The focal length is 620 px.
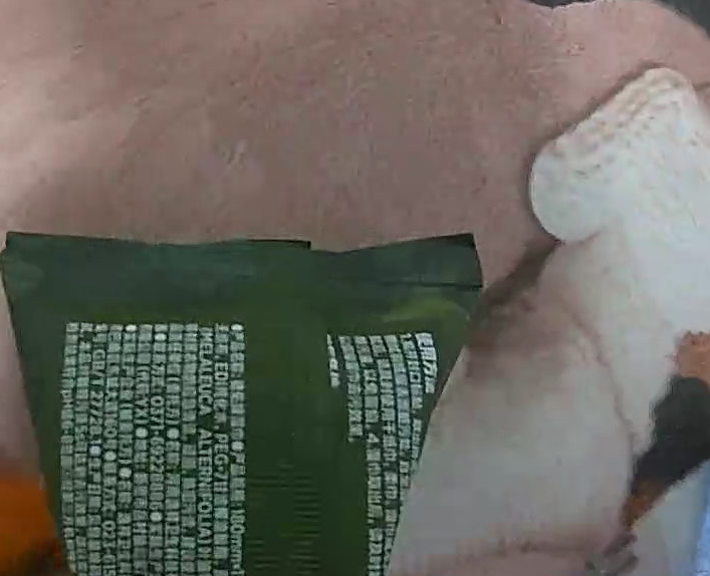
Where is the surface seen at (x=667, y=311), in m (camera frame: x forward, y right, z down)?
(0.156, 0.087, 0.003)

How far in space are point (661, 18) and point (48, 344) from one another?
18.4 cm

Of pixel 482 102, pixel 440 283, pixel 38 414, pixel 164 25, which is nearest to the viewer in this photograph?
pixel 38 414

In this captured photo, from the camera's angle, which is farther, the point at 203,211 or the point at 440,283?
the point at 203,211

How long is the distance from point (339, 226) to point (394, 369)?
0.168 ft

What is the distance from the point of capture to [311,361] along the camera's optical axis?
8.2 cm

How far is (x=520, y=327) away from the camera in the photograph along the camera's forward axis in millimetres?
142

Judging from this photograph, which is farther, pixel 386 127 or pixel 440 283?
pixel 386 127

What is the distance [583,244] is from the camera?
5.80 inches

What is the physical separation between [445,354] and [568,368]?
0.069 meters

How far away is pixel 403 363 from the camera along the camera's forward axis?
0.086m

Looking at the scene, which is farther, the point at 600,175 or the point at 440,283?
the point at 600,175

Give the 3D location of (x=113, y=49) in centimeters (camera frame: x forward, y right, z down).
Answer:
(11.7, -4.7, -5.2)

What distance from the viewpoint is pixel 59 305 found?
0.266 feet

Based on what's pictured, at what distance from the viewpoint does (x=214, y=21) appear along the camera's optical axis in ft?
0.403

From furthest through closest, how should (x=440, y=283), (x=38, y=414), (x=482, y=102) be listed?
(x=482, y=102) > (x=440, y=283) > (x=38, y=414)

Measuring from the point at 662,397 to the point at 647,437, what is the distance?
0.012 meters

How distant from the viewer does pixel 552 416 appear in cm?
14.5

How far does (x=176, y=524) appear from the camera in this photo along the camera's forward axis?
0.073m

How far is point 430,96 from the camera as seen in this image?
13.6 centimetres

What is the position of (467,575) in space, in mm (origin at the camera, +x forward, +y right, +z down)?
(140, 30, 69)

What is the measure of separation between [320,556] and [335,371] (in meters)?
0.025

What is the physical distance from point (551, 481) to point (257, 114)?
110 millimetres
